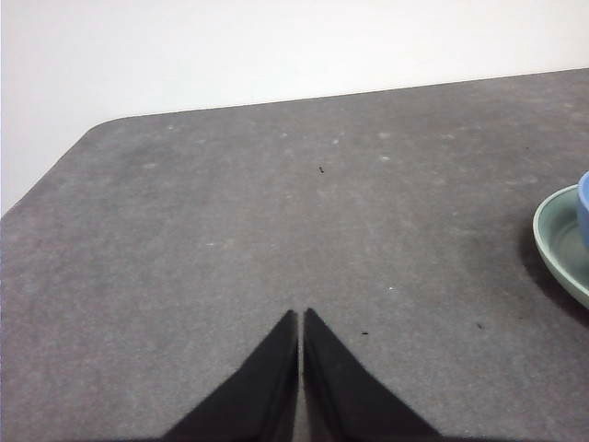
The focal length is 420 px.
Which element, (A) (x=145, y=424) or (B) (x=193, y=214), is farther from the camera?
(B) (x=193, y=214)

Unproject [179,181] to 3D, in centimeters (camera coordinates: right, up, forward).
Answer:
(-13.9, 4.5, 47.8)

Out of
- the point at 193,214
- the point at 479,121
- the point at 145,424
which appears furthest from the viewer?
the point at 479,121

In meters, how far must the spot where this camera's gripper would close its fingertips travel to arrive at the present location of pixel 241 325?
0.171

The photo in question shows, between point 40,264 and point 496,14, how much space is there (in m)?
0.705

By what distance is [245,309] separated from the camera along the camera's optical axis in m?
0.296

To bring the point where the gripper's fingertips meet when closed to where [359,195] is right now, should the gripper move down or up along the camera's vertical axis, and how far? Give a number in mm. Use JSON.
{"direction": "up", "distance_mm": 56}

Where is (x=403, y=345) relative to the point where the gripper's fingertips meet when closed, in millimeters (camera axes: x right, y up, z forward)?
(62, -47, 136)

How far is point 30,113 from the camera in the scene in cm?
66.6

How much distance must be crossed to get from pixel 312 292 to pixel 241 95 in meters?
0.470

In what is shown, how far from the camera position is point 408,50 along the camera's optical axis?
671mm

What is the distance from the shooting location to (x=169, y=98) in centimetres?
67.5

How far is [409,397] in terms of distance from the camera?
230 mm

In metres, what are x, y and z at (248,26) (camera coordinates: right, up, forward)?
(-0.079, 0.294, 0.632)

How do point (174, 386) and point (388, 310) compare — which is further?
point (388, 310)

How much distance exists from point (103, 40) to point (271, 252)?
0.485 metres

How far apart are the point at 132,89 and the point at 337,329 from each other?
1.837 feet

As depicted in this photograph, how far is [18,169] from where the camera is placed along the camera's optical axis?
0.706 meters

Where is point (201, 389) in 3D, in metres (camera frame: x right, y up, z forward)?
(-0.058, -0.098, 0.244)

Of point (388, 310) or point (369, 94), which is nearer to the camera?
point (388, 310)

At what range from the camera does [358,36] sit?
2.143ft

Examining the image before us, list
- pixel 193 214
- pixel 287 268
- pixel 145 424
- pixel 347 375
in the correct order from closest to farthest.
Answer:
pixel 347 375 → pixel 145 424 → pixel 287 268 → pixel 193 214

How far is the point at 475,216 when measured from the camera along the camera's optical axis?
371 millimetres

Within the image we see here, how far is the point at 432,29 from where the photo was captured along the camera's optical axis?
0.658 meters

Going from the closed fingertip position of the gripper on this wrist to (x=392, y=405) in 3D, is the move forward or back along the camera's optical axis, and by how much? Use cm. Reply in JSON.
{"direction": "back", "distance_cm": 4.9}

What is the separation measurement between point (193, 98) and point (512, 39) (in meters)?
0.524

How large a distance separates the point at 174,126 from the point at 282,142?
19.5 centimetres
